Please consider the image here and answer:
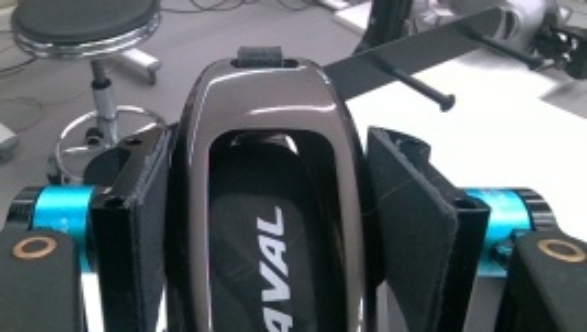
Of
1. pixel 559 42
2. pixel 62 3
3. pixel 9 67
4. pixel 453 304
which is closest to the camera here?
pixel 453 304

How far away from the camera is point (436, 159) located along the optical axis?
0.492 meters

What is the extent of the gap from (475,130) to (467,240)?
485mm

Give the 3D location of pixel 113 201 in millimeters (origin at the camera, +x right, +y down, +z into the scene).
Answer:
(-30, 6, 76)

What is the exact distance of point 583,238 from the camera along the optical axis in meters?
0.430

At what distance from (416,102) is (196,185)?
0.506m

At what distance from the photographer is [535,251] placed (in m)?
0.075

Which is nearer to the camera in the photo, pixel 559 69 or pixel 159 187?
pixel 159 187

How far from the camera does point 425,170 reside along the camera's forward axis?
0.092 metres

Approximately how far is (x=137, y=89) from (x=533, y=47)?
148.2 centimetres

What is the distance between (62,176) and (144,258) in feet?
4.263

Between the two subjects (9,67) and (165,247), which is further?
(9,67)

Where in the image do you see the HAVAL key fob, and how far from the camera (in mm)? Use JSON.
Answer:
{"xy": [267, 238], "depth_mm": 95}

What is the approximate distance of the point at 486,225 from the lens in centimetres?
7.9

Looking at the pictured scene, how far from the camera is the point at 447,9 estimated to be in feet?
7.149

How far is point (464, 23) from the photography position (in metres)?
0.273

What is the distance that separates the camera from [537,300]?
68 millimetres

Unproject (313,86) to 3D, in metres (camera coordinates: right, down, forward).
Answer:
(0.004, -0.018, 0.112)
